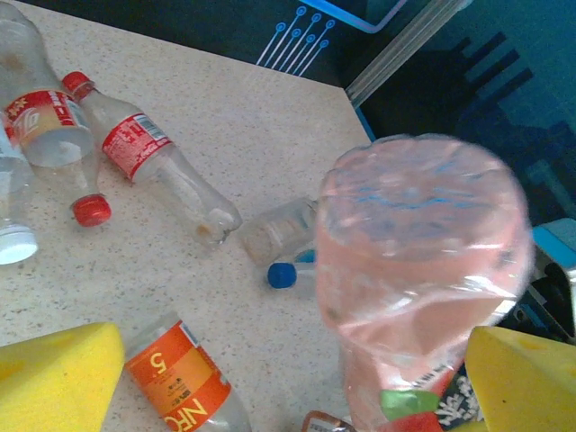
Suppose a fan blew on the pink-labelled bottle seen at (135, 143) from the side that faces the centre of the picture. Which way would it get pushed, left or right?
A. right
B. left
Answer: B. left
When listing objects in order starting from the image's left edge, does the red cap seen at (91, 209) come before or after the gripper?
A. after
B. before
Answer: B. before
